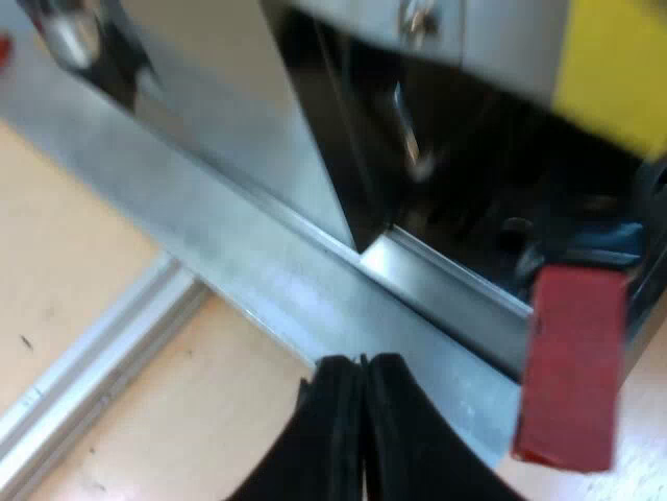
Operator: Depth to the wooden table at (73, 240), please. No need to be exact.
Robot: approximately 16 inches
Operator: Depth to point (132, 245), please. No need to be exact.
Robot: approximately 16 inches
Operator: Depth to the pale metal rail at (94, 360), please. No need to be exact.
Robot: approximately 13 inches
Operator: Depth to point (304, 420), please. No need to be exact.
Robot: approximately 4 inches
Operator: Depth to point (27, 481), please. No need to be exact.
Robot: approximately 13 inches
